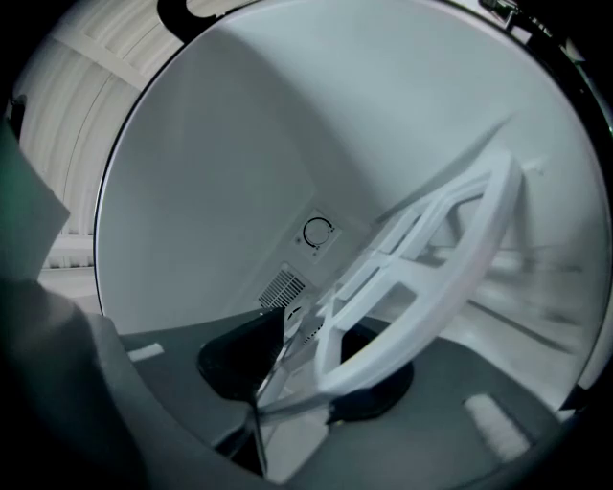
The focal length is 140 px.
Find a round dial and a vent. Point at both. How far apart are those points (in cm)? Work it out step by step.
Round dial: at (317, 232), depth ≈ 21.0 cm
Vent: at (283, 286), depth ≈ 22.8 cm
Difference across the image ≈ 10.3 cm
Depth difference = 22.8 − 21.0 = 1.8 cm
Distance = √(difference across the image² + depth difference²) = √(10.3² + 1.8²) = 10.5 cm
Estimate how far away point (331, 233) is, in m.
0.20
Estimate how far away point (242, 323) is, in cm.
6.2
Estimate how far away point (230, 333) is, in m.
0.05
